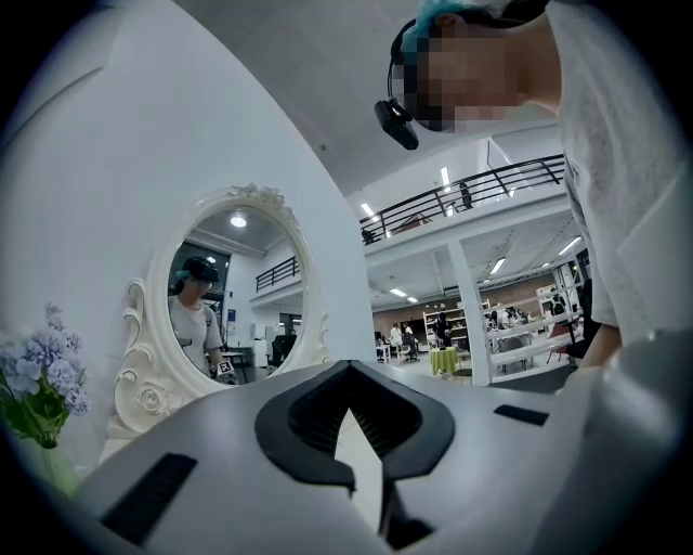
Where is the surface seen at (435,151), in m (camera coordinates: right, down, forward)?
(2.195, -3.122, 3.081)

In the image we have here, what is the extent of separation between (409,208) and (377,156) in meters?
1.63

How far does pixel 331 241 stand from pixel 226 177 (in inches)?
22.92

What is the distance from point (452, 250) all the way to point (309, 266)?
2697mm

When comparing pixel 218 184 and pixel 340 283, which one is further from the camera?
pixel 340 283

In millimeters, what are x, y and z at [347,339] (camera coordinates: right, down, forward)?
(5, 295, 756)

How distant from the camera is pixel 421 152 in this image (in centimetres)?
319.4

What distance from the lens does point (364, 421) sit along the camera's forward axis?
0.08 m

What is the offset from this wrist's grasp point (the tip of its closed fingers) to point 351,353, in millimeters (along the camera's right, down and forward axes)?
(18, 317, 647)

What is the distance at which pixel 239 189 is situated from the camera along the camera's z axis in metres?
0.43

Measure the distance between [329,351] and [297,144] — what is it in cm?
120.3

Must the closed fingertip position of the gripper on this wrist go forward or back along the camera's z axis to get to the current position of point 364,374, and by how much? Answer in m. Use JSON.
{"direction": "back", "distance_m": 0.023}

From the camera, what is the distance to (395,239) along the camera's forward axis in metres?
3.00

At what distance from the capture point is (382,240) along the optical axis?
10.286ft

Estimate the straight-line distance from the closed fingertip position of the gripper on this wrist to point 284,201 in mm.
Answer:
632

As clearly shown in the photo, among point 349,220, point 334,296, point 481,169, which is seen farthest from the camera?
point 481,169

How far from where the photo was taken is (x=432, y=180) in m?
3.76

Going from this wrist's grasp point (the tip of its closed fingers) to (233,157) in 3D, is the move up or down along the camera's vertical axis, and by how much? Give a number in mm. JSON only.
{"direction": "up", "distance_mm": 488}

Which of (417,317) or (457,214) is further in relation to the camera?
(417,317)

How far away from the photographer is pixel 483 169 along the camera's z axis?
10.435 feet

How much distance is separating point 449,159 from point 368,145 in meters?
2.12

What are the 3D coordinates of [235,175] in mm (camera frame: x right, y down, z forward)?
(-373, -351, 433)

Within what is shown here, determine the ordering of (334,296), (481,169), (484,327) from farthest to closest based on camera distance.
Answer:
(481,169), (484,327), (334,296)

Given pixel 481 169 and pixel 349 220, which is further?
pixel 481 169

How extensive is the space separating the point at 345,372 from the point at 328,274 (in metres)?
0.67

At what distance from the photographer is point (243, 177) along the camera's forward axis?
0.46 meters

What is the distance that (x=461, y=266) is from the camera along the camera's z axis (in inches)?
91.48
